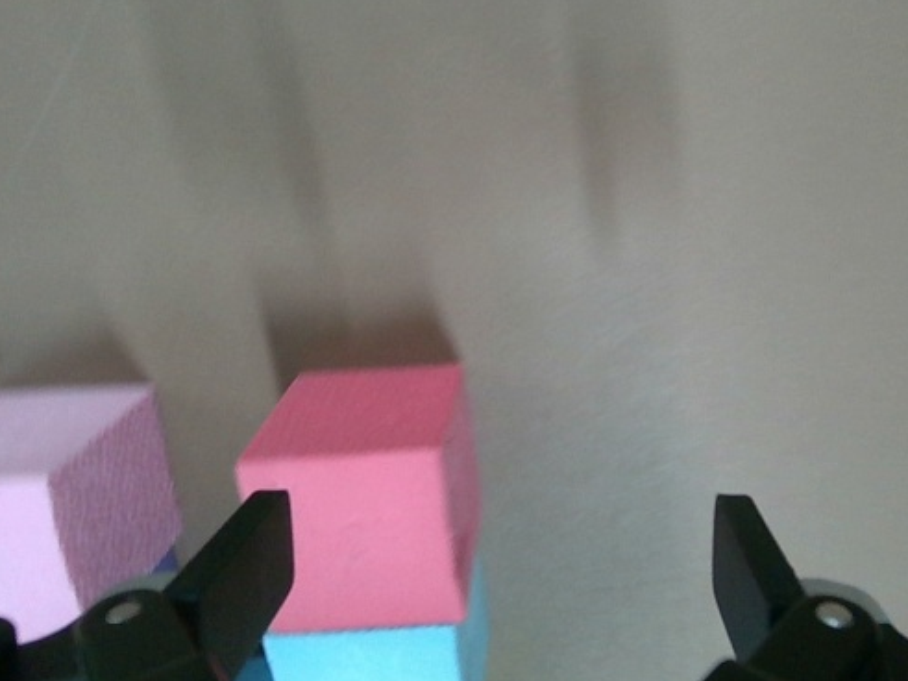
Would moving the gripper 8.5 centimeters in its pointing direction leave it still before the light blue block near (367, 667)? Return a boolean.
false
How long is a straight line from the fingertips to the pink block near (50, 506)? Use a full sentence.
Distance from the claw tips to the pink block near (50, 506) is estimated at 13.5 centimeters.
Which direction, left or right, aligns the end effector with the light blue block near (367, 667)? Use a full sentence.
In this image, the light blue block near (367, 667) sits on the gripper's left.
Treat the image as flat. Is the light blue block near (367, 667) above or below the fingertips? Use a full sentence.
The light blue block near (367, 667) appears below the fingertips in the image.
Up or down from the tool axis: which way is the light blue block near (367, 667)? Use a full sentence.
To aim directly at the light blue block near (367, 667), the end effector must shift, in its own frame, down.
